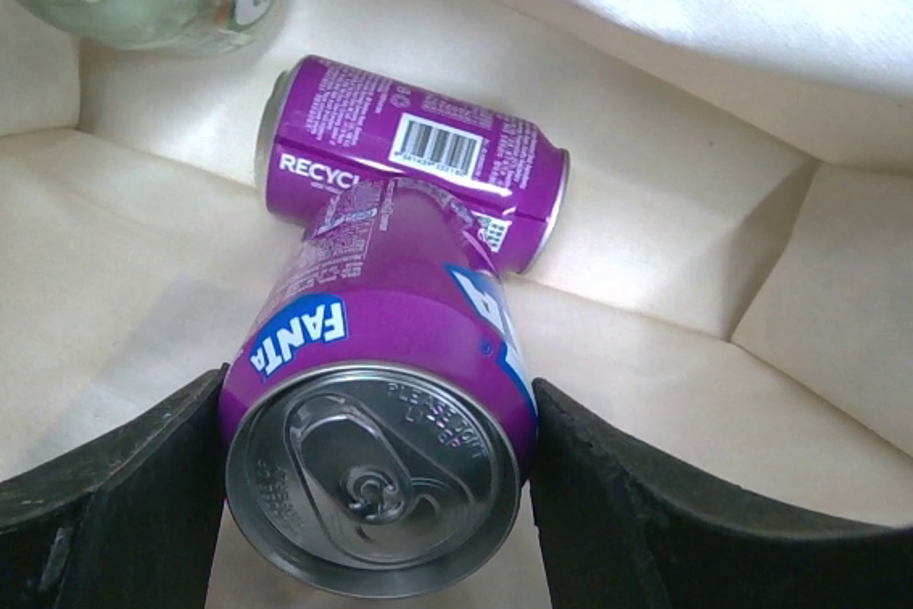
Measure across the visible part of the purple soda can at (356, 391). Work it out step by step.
Physical size ≈ 5.8 cm
Edges: (219, 407), (524, 373)
Size in the image = √((524 − 219)² + (407 − 373)²) = 307 px
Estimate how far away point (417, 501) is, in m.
0.114
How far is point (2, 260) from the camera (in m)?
0.185
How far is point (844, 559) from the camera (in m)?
0.044
